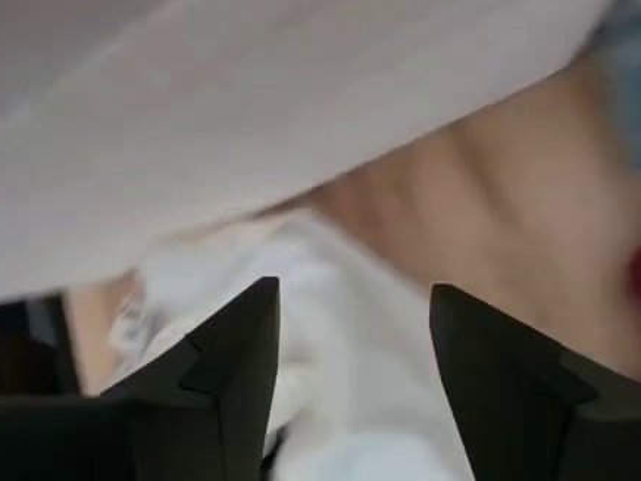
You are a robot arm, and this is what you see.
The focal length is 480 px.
**Could you estimate how far the white cloth @ (341, 371) is from the camera?**
226 mm

**In this camera frame, is the white cloth @ (341, 371) above or below where the gripper is pointing, i.e. should it move up or down?**
Down

